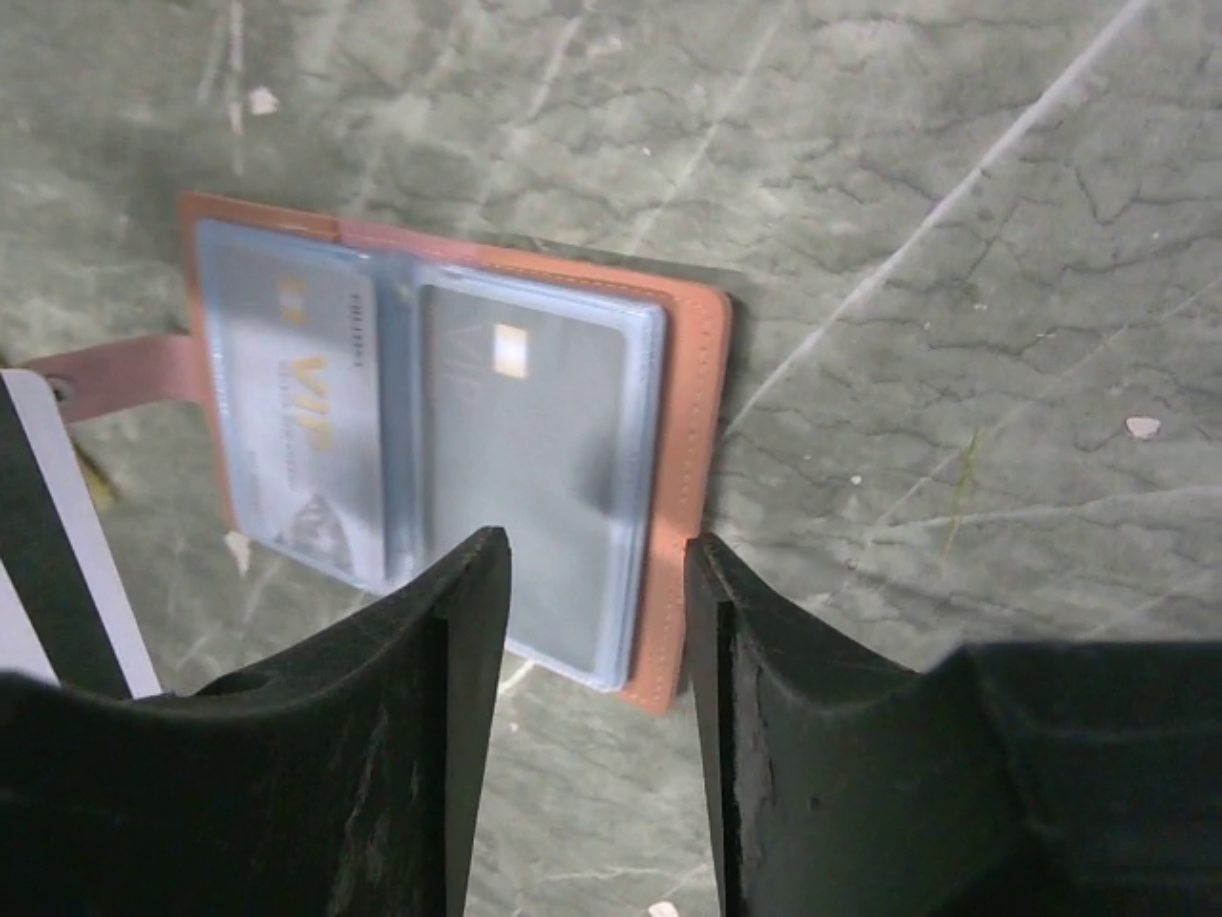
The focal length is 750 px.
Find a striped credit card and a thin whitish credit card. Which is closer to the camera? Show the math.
Striped credit card: pixel (69, 631), depth: about 14.7 cm
Thin whitish credit card: pixel (291, 304), depth: about 18.9 cm
Depths: 14.7 < 18.9
Answer: striped credit card
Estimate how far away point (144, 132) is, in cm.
20.5
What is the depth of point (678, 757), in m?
0.194
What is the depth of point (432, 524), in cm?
19.3
